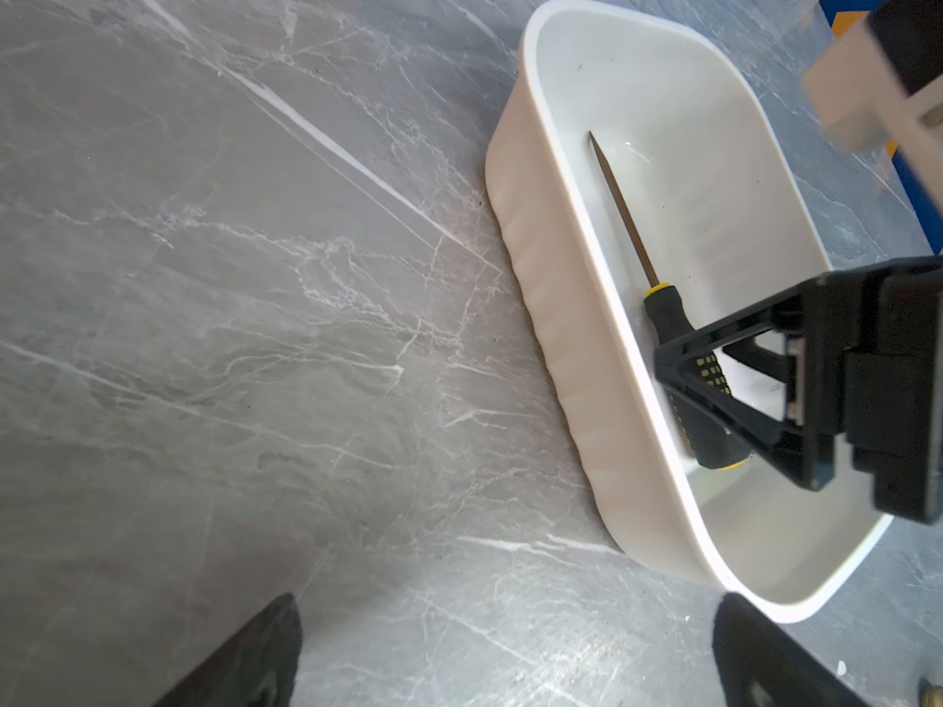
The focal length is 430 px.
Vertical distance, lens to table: 7 inches.
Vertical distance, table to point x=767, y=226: 2 inches.
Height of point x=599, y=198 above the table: 0 inches.
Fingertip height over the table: 3 inches.
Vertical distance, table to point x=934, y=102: 5 inches.
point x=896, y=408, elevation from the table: 4 inches.
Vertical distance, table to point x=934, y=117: 5 inches.
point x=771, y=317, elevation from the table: 3 inches.
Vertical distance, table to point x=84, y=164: 0 inches.
